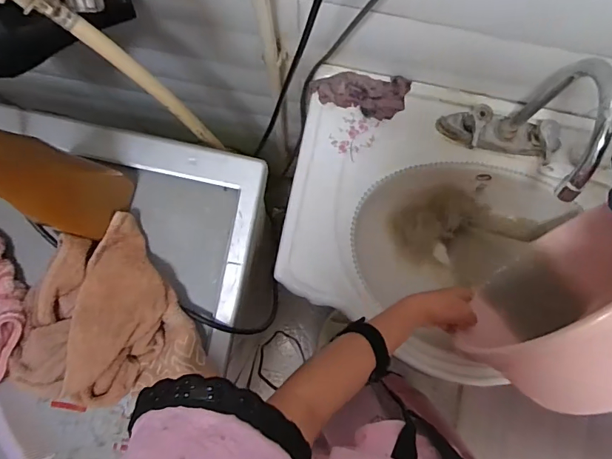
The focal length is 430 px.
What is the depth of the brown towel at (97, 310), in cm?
47.2
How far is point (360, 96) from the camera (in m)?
0.631
